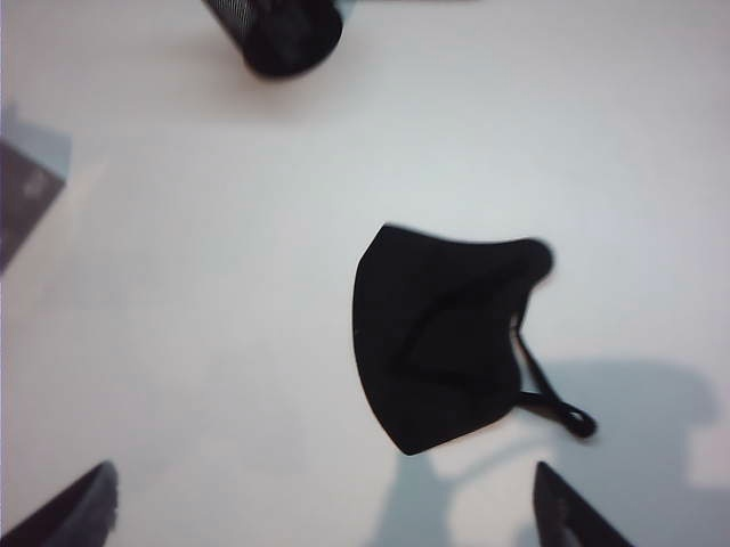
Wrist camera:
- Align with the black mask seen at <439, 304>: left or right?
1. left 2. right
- 2
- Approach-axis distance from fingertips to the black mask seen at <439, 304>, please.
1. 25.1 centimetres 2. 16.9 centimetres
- 2
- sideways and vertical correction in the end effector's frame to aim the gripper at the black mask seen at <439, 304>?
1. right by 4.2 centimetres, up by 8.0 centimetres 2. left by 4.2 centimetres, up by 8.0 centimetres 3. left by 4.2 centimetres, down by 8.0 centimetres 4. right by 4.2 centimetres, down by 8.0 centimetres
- 4
